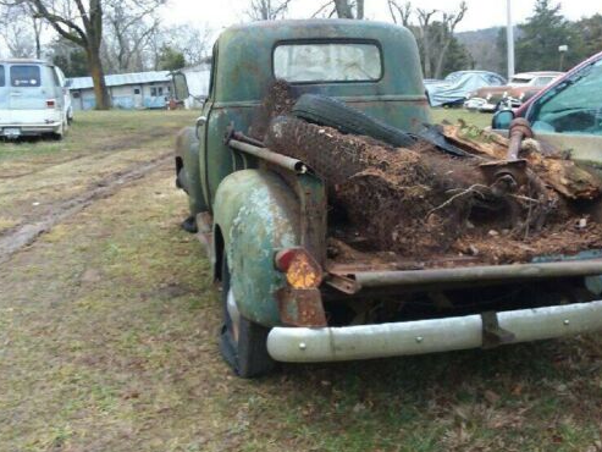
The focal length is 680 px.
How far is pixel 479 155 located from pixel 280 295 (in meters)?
1.43

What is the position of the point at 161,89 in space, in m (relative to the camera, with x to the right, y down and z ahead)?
(-13.32, -13.05, 65.21)

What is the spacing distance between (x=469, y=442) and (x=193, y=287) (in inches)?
104

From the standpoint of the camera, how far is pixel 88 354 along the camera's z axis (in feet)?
13.0

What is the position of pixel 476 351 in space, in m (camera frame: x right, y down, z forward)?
(1.00, 0.71, 3.85)

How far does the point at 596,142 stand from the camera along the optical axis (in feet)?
11.6

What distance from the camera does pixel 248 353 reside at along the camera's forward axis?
11.4 feet

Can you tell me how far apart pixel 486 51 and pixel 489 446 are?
72696mm

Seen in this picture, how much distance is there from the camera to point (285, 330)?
270cm

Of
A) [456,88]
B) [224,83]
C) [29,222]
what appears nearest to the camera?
[224,83]

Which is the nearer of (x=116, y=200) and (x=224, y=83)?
(x=224, y=83)

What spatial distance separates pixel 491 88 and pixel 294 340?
23735 millimetres

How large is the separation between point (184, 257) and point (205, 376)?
91.3 inches

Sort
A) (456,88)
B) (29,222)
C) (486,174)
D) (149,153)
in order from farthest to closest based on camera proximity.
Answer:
(456,88)
(149,153)
(29,222)
(486,174)

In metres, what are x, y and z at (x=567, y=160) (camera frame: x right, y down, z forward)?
(1.40, -0.34, 3.50)

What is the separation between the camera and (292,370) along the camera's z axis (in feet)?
12.1

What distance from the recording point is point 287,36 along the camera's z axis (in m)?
4.66

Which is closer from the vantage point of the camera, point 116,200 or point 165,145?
point 116,200

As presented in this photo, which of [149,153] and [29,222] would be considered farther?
[149,153]

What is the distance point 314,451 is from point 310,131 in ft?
4.80

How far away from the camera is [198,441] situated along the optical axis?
307 cm

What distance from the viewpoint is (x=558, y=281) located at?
3.44 metres

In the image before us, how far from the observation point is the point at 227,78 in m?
4.57
